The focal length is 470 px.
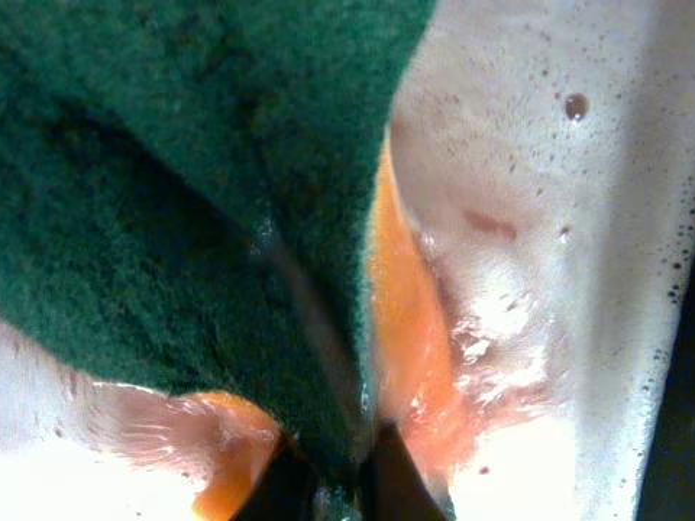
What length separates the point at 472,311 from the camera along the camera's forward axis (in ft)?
0.334

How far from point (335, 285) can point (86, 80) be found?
2.25 inches

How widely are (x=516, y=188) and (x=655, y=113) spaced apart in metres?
0.034

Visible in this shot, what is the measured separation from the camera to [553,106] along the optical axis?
9.5cm

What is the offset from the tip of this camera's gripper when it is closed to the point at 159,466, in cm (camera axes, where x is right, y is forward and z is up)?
(-3.8, 0.2, -0.9)

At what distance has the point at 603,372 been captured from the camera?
110 millimetres

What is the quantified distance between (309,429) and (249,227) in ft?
0.126

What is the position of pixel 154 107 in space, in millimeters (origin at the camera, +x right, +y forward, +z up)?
(-35, 84, 27)

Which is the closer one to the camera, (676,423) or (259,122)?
(259,122)

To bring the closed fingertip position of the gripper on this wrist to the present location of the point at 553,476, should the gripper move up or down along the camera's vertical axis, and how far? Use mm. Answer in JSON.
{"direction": "down", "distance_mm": 19}

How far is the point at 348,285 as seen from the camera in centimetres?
9.1

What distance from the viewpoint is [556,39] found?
93 mm

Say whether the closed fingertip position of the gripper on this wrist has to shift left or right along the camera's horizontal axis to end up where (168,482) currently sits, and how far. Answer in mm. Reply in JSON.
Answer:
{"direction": "left", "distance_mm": 36}

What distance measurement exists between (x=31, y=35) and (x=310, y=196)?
2.13 inches

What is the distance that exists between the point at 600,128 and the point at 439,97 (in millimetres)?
35

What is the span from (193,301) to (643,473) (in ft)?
0.376

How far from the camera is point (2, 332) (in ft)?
0.284

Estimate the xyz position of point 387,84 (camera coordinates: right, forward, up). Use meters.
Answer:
(0.008, 0.089, 0.033)

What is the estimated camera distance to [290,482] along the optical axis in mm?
63

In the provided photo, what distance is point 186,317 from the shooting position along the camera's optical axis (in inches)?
3.60

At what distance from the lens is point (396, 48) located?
0.289 ft

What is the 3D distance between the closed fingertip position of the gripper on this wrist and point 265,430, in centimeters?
1.5

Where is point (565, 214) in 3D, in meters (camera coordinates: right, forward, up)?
(0.047, 0.100, 0.010)
